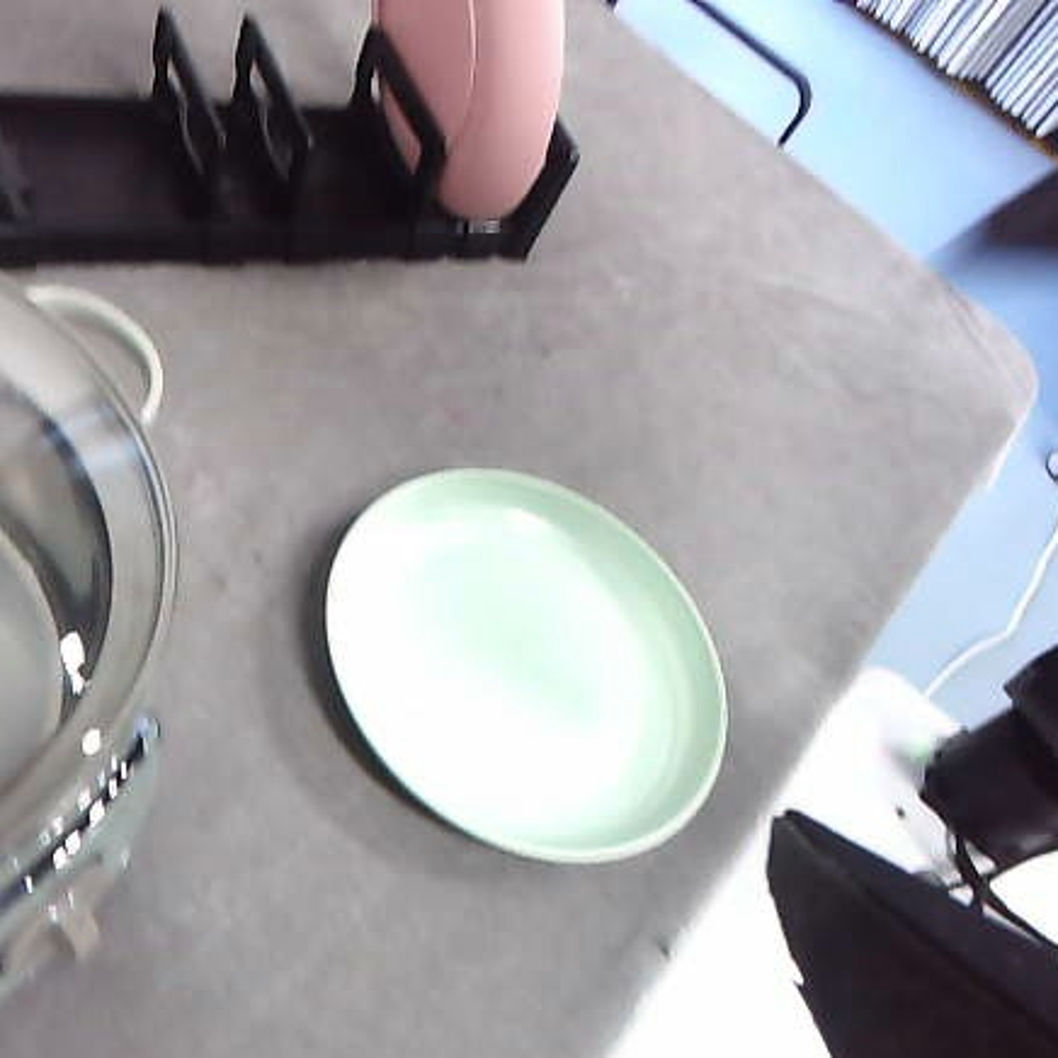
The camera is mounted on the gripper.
**is the plate at (527,666) thinner than 10 centimetres across
True or false?**
false

**Estimate the true distance between the black rack at (178,175) and the plate at (527,666).**
I get 34.8 centimetres.

